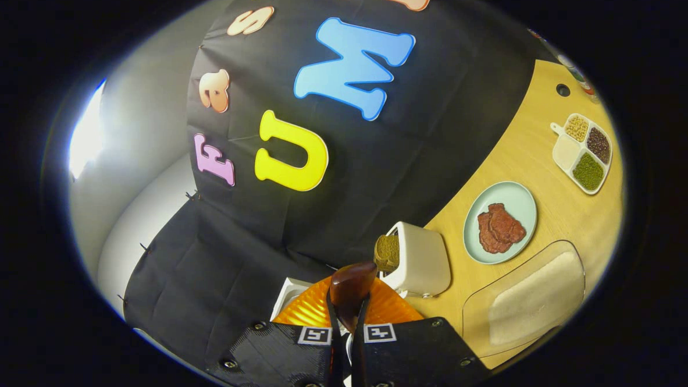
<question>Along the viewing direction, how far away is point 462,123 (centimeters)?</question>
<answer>approximately 47.0 centimeters</answer>
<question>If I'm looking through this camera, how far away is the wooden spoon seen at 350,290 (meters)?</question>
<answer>approximately 0.093 meters</answer>
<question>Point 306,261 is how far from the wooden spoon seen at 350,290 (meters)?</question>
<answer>approximately 0.975 meters</answer>
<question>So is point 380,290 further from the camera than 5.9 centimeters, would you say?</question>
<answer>yes</answer>
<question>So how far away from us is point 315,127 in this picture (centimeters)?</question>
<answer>approximately 60.6 centimeters</answer>
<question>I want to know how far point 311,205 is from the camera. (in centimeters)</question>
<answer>approximately 79.3 centimeters</answer>
